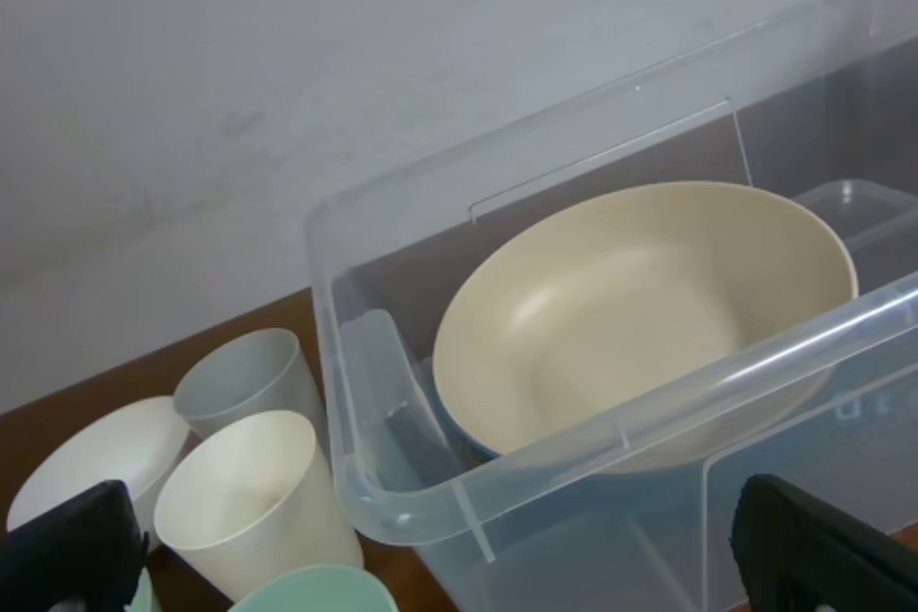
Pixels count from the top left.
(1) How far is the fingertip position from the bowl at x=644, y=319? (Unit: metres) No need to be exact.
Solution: Around 0.29 m to the bowl at x=644, y=319.
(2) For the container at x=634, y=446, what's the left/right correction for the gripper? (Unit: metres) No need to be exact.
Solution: Best guess: 0.05 m right.
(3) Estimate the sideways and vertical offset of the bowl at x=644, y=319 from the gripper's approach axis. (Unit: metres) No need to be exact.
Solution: Go 0.12 m right and 0.10 m down.
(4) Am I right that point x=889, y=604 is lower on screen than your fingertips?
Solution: Yes.
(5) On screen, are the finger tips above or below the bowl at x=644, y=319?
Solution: In the picture, the finger tips are below the bowl at x=644, y=319.
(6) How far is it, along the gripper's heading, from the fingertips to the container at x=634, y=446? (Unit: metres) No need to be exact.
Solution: It's 0.05 m.
